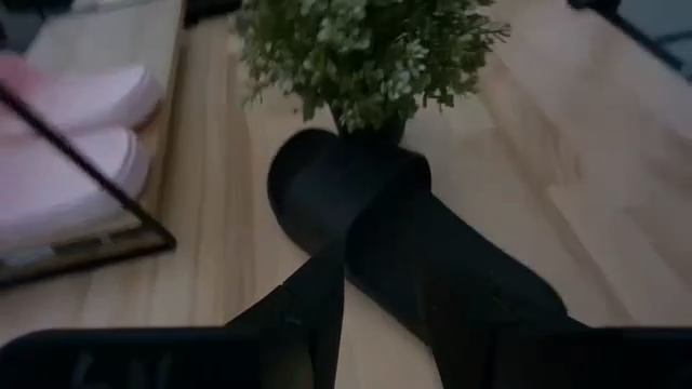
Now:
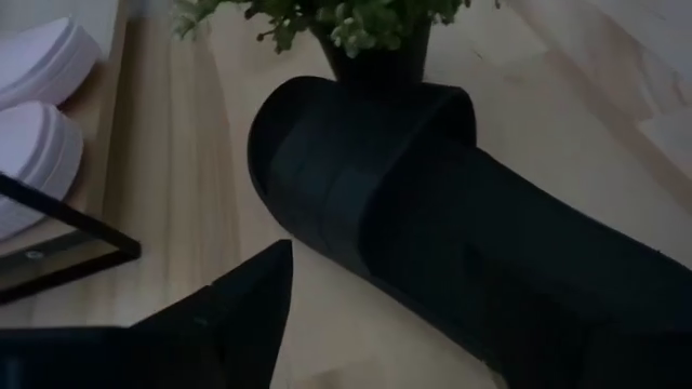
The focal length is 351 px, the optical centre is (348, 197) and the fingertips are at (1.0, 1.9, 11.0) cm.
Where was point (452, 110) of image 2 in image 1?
[414, 167]
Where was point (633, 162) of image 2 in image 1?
[540, 216]
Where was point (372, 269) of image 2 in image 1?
[353, 271]
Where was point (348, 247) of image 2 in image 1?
[337, 253]
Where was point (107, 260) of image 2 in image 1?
[150, 250]
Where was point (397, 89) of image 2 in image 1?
[380, 152]
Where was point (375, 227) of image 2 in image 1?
[357, 241]
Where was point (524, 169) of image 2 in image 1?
[466, 213]
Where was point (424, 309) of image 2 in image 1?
[386, 302]
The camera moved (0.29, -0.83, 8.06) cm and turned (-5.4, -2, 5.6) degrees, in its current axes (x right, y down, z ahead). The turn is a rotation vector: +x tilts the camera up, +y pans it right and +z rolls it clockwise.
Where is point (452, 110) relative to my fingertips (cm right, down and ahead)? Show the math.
In image 1: (414, 167)
Lens distortion: small
Corrected for the turn = (414, 167) rotated by (5.4, 2, -5.6) degrees = (423, 126)
Disparity in x = 423 - 452 = -29 px
Pixels from centre = 423 - 348 = 75 px
Depth = (focal length * move right - pixels from centre * move ahead) / disparity = (351 * 0.29 - 75 * 8.06) / (-29) = (101.79 - 604.5) / (-29) = -502.71 / (-29) = 17.3 cm
Right of the camera = (x - centre x) * depth / focal length = (452 - 348) * 17.3 / 351 = 5.1 cm
Down from the camera = (y - centre y) * depth / focal length = (110 - 197) * 17.3 / 351 = -4.3 cm
From the fingertips = (right, down, depth) - fingertips = (5.1, -4.3, 17.3) - (1.0, 1.9, 11.0) = (4.1, -6.2, 6.3) cm
If I closed now, would that point be between the fingertips? no
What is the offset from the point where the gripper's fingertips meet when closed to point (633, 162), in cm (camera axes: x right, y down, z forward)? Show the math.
In image 1: (540, 216)
Lens distortion: small
Corrected for the turn = (540, 216) rotated by (5.4, 2, -5.6) degrees = (556, 163)
Disparity in x = 556 - 633 = -77 px
Pixels from centre = 556 - 348 = 208 px
Depth = (focal length * move right - pixels from centre * move ahead) / disparity = (351 * 0.29 - 208 * 8.06) / (-77) = (101.79 - 1676.48) / (-77) = -1574.69 / (-77) = 20.5 cm
Right of the camera ~ 16.9 cm
Down from the camera ~ -2.1 cm
From the fingertips = (right, down, depth) - fingertips = (16.9, -2.1, 20.5) - (1.0, 1.9, 11.0) = (15.9, -4.0, 9.5) cm
If I closed now, would that point be between the fingertips? no
